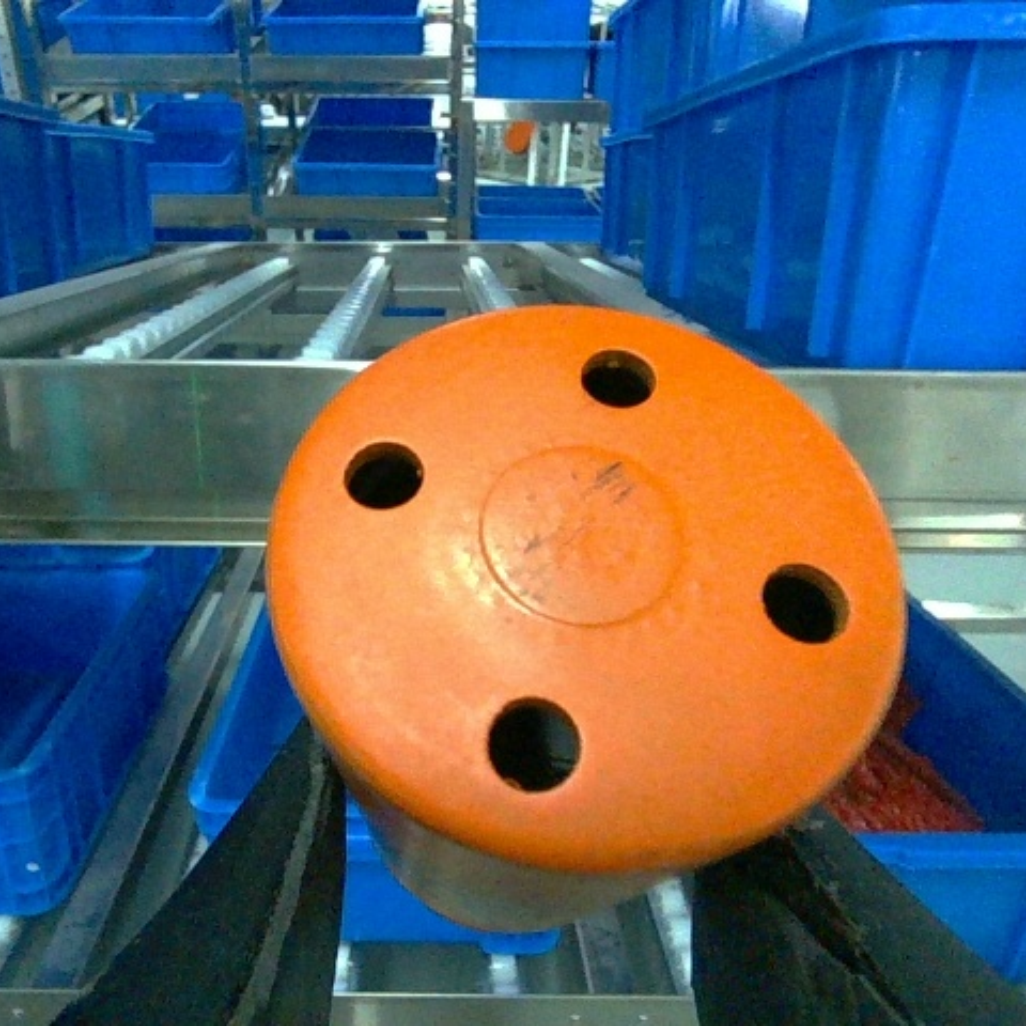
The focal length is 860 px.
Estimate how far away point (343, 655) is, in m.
0.07
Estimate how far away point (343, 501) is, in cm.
6.8
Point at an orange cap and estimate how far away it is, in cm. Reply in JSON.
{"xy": [584, 576], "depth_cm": 6.4}
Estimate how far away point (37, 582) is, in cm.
109.9
